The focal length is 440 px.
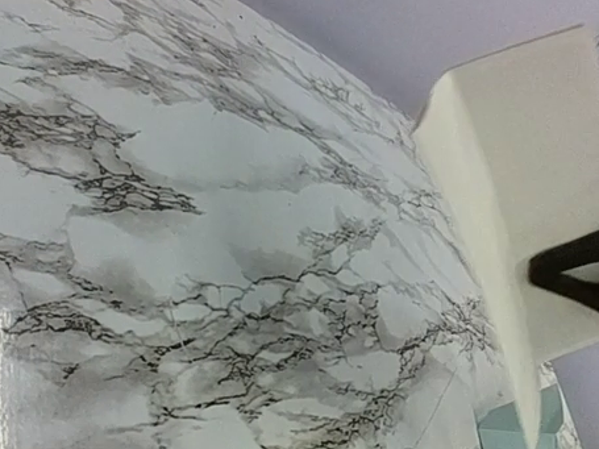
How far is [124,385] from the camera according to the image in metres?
0.150

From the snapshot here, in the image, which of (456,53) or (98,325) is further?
(456,53)

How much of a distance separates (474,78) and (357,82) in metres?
0.438

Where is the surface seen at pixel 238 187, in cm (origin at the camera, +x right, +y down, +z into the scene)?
(-3.7, -2.2, 26.7)

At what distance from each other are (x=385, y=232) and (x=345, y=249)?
0.242 ft

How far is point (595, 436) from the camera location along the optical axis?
0.513 meters

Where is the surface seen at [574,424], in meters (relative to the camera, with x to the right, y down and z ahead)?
(0.421, 0.300, 0.541)

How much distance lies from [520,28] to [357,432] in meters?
0.657

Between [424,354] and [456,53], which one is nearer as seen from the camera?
[424,354]

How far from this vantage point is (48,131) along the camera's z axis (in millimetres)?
187

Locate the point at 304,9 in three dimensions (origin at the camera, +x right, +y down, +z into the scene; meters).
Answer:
(0.005, -0.268, 0.514)

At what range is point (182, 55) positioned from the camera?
308 mm

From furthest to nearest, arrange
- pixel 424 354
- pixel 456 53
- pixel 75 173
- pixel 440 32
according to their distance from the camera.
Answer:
1. pixel 456 53
2. pixel 440 32
3. pixel 424 354
4. pixel 75 173

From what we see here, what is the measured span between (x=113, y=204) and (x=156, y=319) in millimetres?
58

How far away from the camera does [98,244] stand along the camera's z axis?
177 mm

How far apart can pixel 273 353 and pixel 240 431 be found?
0.047m

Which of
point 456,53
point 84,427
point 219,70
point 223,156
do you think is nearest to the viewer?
point 84,427

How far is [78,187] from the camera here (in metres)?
0.184

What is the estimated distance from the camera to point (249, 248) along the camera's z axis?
0.798 feet

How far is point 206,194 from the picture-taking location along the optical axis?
243mm

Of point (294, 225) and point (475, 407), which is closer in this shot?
point (294, 225)

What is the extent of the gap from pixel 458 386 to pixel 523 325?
129 millimetres

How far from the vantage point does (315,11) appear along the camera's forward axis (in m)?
0.519
